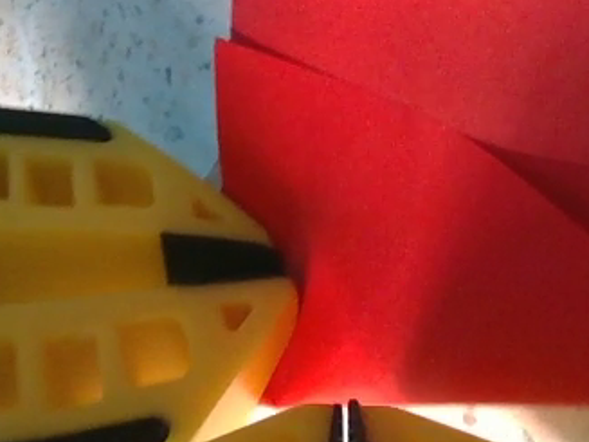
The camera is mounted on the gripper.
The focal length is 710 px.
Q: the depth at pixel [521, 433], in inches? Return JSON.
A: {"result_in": 3.9}
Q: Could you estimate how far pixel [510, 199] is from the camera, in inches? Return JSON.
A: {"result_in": 3.4}
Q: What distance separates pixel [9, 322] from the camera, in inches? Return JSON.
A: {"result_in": 3.9}
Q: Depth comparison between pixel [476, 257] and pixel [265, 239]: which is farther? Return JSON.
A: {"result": "pixel [265, 239]"}
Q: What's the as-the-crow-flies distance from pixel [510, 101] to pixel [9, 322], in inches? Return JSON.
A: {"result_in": 2.8}
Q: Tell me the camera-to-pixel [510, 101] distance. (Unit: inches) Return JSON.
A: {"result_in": 3.3}
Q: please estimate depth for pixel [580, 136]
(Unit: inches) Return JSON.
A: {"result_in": 3.0}
